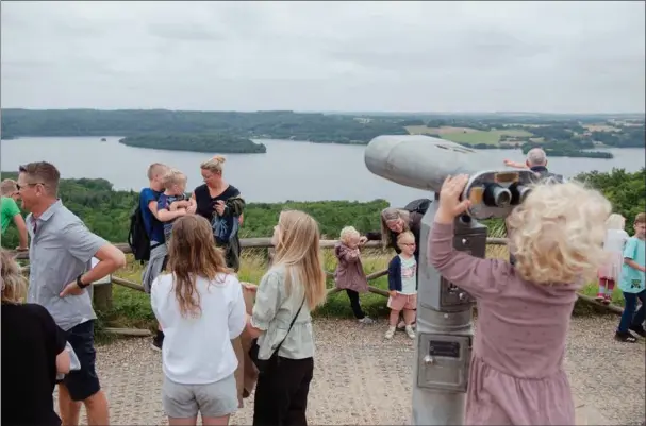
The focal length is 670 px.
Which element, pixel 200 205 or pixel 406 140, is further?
pixel 200 205

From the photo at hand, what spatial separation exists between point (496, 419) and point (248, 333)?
1287 millimetres

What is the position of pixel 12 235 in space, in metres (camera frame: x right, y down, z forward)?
(-2.33, 0.17, 5.00)

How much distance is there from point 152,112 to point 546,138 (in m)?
4.61

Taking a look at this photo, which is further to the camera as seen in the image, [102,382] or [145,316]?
[145,316]

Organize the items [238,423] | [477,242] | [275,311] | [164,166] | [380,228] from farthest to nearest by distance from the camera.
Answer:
[380,228] → [164,166] → [238,423] → [275,311] → [477,242]

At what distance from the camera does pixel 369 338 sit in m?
5.10

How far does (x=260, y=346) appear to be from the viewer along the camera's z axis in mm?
2895

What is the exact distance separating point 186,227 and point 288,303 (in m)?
0.54

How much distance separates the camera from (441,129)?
394 centimetres

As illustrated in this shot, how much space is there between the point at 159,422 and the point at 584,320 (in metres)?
3.70

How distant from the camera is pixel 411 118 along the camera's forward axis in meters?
4.27

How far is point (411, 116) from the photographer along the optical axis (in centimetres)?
433

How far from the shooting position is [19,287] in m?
2.46

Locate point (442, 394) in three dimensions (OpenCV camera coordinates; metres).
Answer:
(0.42, 0.65, 2.37)

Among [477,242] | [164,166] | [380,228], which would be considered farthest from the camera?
[380,228]

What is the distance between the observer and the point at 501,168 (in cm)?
206

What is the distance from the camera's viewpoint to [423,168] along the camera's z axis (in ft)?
7.36

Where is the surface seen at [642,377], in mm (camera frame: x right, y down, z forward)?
(2164, 1118, 4523)

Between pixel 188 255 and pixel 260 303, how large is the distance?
0.39 m

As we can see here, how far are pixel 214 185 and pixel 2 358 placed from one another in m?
2.47

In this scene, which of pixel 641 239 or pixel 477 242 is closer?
pixel 477 242

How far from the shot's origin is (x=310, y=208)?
6512 mm
